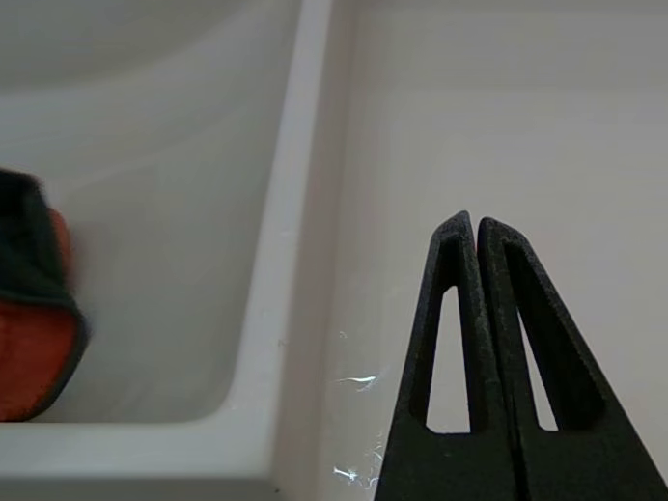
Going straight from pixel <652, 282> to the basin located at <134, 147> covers 318 millimetres.
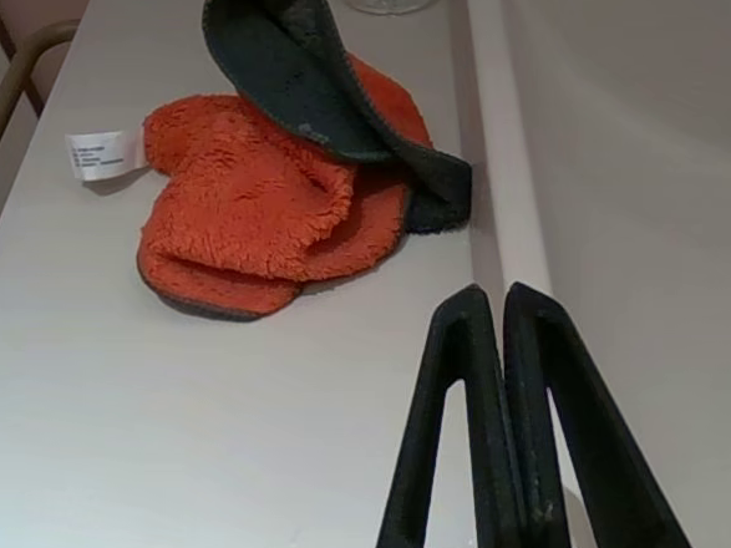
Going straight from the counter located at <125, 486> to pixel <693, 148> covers 346 millimetres.
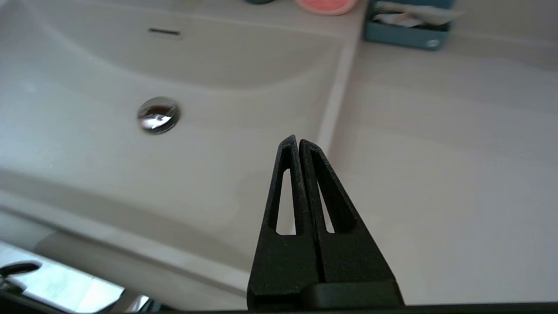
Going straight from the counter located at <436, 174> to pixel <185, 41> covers 415 millimetres.
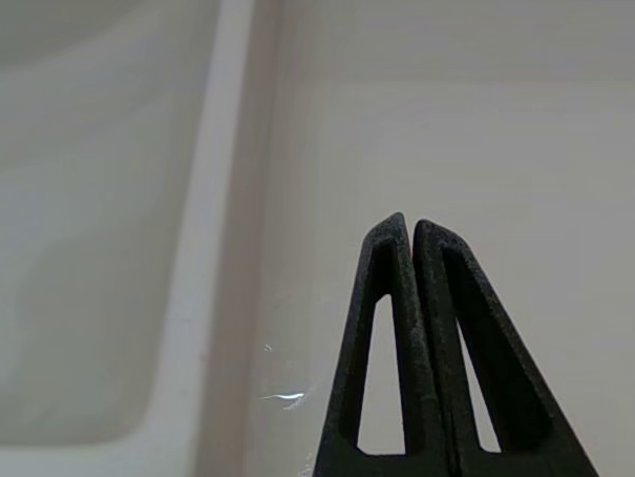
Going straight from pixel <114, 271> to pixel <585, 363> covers 219 millimetres.
